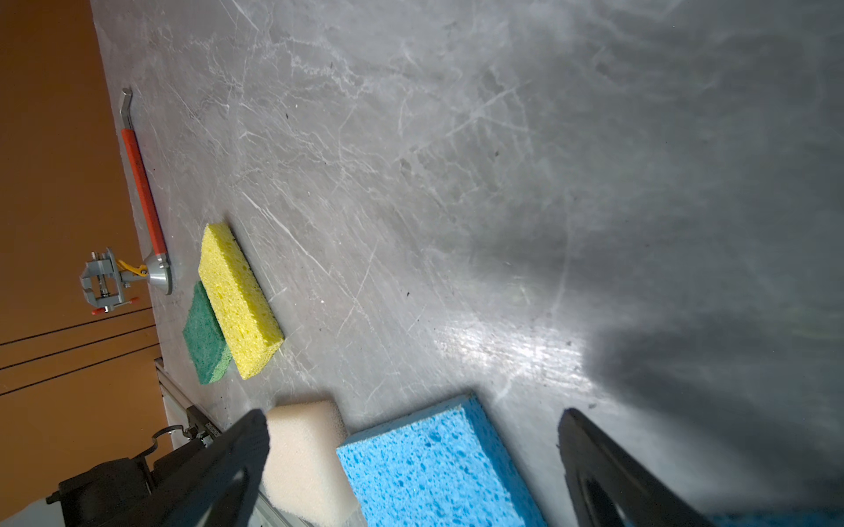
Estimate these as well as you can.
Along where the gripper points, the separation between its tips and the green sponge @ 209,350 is 18 cm.
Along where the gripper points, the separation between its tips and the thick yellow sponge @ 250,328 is 14 cm.
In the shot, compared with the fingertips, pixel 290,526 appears lower.
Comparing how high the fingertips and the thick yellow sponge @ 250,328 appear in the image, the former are lower.
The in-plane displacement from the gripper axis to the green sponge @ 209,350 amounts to 22 cm to the left and 14 cm down.
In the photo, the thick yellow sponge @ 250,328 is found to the left of the gripper.
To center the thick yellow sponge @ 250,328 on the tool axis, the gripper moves 14 cm to the left and 8 cm down.
